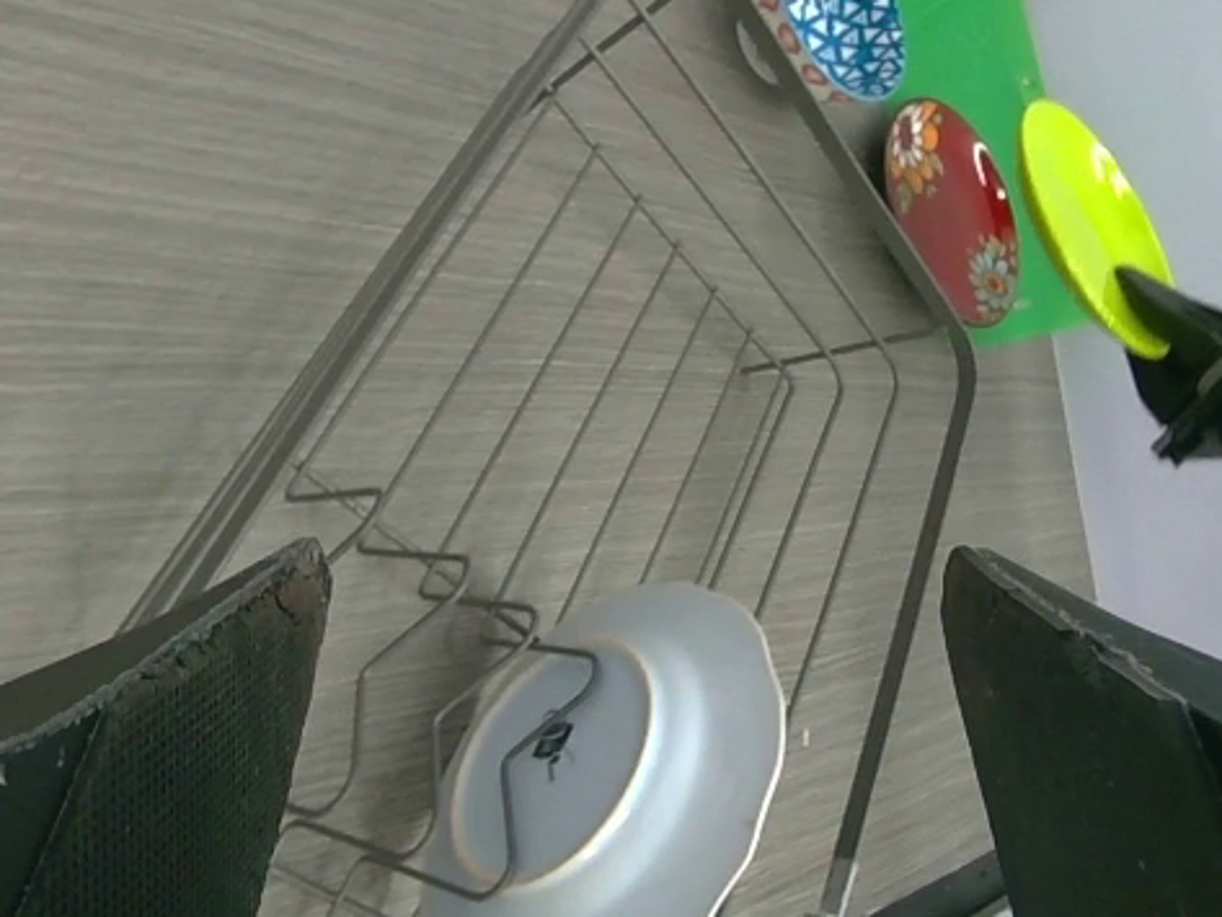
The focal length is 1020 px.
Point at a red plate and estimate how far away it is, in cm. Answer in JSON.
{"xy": [952, 202], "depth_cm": 69.2}
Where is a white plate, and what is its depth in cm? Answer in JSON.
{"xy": [642, 796], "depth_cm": 27.3}
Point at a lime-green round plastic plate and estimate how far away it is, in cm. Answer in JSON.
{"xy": [1094, 223], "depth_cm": 56.3}
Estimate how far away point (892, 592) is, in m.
0.579
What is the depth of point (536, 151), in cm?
45.7
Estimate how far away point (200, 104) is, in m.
0.354
